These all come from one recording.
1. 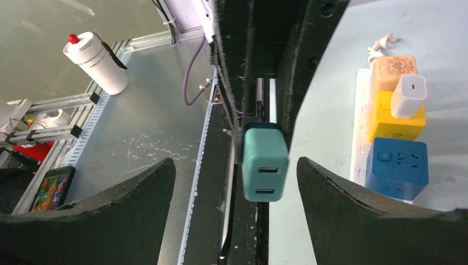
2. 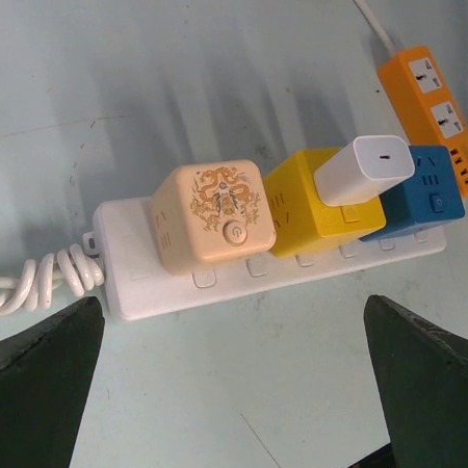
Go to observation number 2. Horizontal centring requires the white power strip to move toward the right.
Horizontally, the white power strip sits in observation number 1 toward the right.
